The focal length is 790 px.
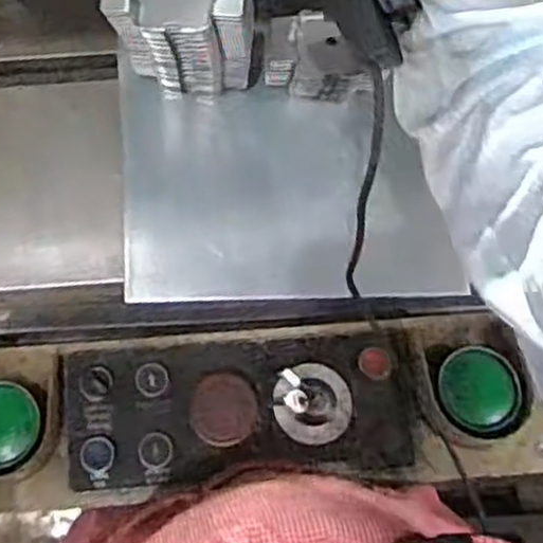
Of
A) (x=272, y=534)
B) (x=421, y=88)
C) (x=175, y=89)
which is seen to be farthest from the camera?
(x=175, y=89)

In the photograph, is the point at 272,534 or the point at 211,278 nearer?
the point at 272,534

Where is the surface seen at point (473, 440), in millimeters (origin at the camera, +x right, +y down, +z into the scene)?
(167, 139, 701)

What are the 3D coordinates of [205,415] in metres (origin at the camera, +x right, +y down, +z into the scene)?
(-0.060, 0.127, 0.720)

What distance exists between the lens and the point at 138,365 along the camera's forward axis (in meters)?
0.724

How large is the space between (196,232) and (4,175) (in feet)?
0.524

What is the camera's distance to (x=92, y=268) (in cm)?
61.3

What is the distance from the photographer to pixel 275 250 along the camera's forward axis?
63.2 centimetres

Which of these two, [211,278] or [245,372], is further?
[245,372]

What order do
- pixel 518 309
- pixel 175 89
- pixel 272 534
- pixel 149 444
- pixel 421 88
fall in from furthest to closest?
pixel 149 444
pixel 175 89
pixel 272 534
pixel 421 88
pixel 518 309

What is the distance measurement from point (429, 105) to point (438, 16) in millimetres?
50

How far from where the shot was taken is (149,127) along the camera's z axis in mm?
623

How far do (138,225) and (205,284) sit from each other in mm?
70

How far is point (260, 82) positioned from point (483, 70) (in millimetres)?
297

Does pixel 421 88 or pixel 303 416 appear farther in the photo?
pixel 303 416

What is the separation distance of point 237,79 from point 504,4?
0.948ft

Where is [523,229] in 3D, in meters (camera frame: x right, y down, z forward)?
(0.110, -0.020, 0.359)

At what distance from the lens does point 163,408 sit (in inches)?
28.22

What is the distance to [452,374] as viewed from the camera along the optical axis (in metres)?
0.713

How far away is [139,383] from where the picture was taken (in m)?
0.719

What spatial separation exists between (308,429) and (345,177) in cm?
23.8

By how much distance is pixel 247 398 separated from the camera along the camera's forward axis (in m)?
0.727

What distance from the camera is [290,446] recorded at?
28.73 inches
